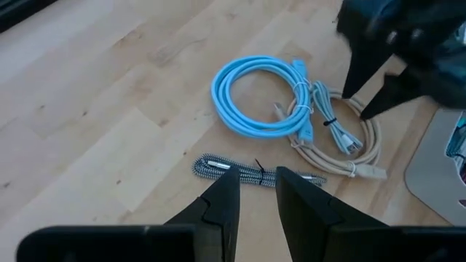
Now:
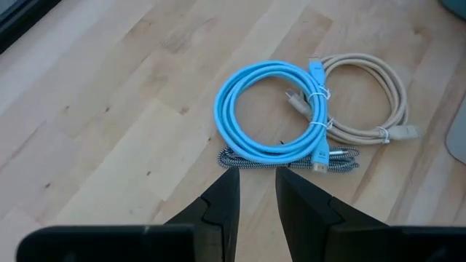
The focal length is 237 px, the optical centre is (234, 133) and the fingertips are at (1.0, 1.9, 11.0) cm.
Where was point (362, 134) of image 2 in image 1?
[333, 162]
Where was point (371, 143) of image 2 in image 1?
[339, 173]
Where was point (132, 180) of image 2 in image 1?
[100, 187]
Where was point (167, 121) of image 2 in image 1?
[144, 131]
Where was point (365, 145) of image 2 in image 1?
[333, 173]
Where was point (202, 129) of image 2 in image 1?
[179, 143]
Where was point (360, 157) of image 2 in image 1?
[327, 185]
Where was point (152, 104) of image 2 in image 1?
[132, 113]
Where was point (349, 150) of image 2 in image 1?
[317, 177]
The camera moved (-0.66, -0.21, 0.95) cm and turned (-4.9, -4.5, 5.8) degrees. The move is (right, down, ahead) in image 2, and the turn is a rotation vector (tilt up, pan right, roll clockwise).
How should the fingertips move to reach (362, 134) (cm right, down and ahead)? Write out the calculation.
In image 1: (333, 162)
Lens distortion: small
Corrected for the turn = (333, 162) rotated by (4.9, 4.5, -5.8) degrees = (357, 131)
Parallax in x = 357 - 362 = -5 px, too small to triangulate
Depth ≈ 29.3 cm
Right of the camera ≈ 16.0 cm
Down from the camera ≈ 0.1 cm
From the fingertips = (right, down, depth) - fingertips = (16.0, 0.1, 29.3) - (1.0, 1.9, 11.0) = (15.0, -1.8, 18.3) cm
Would closing now pinch that exact spot? no
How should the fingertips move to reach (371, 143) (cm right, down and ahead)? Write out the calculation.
In image 1: (339, 173)
Lens distortion: small
Corrected for the turn = (339, 173) rotated by (4.9, 4.5, -5.8) degrees = (364, 142)
Parallax in x = 364 - 371 = -7 px, too small to triangulate
Depth ≈ 29.5 cm
Right of the camera ≈ 17.2 cm
Down from the camera ≈ 1.3 cm
From the fingertips = (right, down, depth) - fingertips = (17.2, 1.3, 29.5) - (1.0, 1.9, 11.0) = (16.2, -0.6, 18.5) cm
Would closing now pinch that exact spot? no
